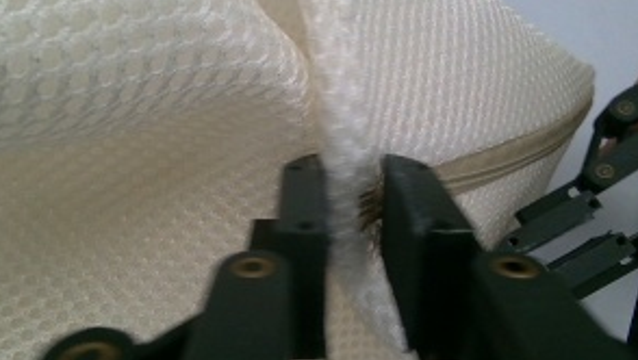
(1) What depth would a depth sensor at the camera report for point <424, 185>? Give it in mm. A rough figure will do.
Solution: 98 mm.
(2) Is there a zip in view?
Solution: Yes.
